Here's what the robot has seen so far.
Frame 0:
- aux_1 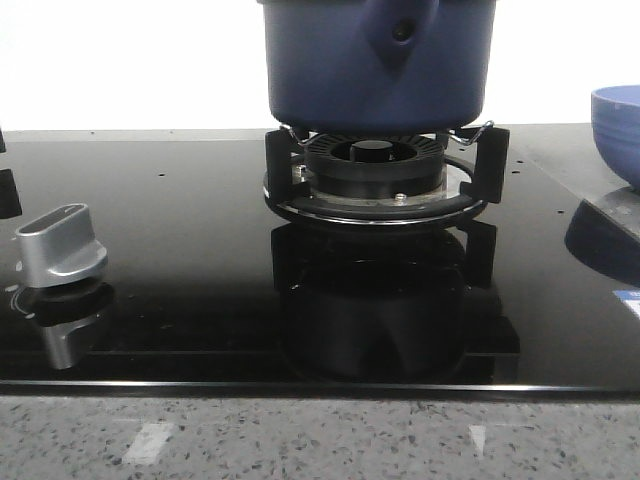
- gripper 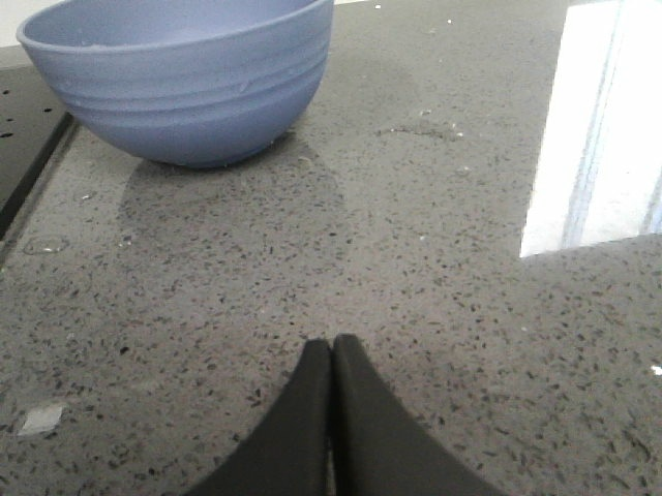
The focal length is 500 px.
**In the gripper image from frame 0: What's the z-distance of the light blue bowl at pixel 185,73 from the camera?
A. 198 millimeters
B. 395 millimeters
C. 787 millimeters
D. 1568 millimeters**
A

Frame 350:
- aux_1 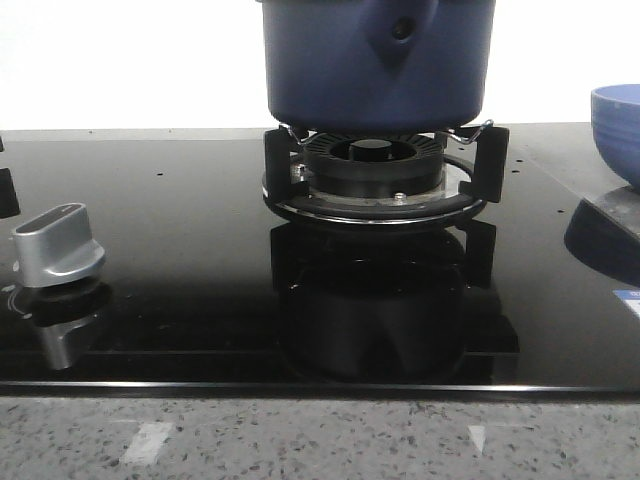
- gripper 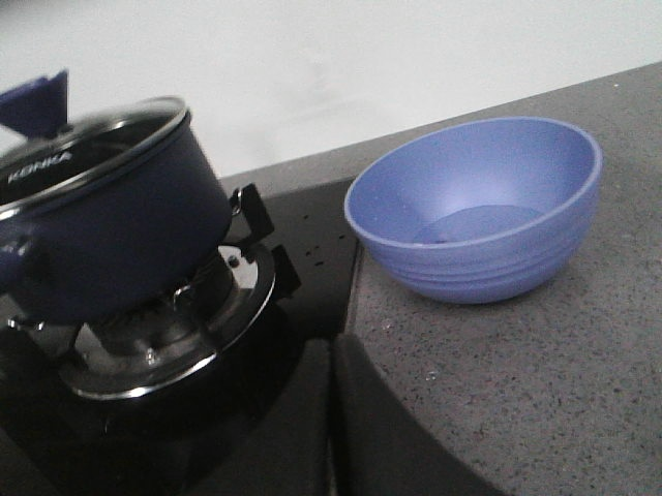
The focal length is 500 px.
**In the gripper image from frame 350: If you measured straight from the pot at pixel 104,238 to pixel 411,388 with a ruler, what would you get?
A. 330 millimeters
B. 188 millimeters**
B

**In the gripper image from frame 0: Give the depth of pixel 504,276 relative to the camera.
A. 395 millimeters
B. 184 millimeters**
B

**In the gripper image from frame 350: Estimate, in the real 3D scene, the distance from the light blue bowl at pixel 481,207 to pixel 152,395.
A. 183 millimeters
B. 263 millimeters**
B

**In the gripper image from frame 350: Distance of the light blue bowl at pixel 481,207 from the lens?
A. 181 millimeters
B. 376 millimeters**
B

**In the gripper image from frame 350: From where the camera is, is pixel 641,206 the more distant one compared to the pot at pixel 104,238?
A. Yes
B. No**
A

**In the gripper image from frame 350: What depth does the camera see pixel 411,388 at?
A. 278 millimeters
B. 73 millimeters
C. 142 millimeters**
A

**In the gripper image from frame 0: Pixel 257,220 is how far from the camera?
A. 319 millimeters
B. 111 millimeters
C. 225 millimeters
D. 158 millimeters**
C

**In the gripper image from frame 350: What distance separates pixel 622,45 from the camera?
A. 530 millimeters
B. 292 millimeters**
A

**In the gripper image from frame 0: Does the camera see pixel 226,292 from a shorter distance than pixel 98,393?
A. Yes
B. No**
B

